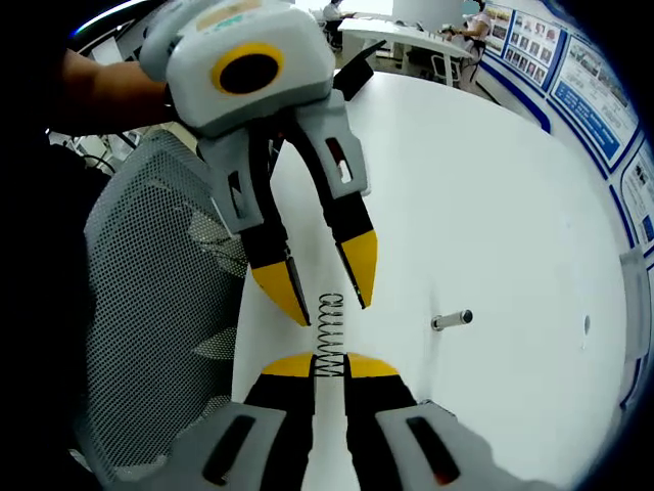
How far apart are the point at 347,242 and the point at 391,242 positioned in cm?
13.3

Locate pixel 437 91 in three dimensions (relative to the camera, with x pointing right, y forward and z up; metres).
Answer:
(0.289, 0.406, 0.433)

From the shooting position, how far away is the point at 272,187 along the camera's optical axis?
0.887 feet

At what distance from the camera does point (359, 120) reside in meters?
0.33

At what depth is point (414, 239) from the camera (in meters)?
0.23

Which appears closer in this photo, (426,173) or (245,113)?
(245,113)

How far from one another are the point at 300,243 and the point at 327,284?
5.5 cm

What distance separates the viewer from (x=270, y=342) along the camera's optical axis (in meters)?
0.20

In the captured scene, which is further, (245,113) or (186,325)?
(186,325)

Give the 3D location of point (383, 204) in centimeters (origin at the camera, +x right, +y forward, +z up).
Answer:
(6.5, 25.3, 5.9)

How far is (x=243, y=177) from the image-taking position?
104 mm

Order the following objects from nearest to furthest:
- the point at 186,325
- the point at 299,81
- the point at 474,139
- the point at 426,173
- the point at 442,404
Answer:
the point at 299,81 < the point at 442,404 < the point at 186,325 < the point at 426,173 < the point at 474,139

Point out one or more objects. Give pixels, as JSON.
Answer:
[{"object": "spring", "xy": [329, 331]}]

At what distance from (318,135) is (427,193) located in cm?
20.8

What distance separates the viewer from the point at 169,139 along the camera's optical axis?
0.14m

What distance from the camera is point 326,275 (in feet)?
0.72

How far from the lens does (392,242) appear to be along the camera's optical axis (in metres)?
0.23
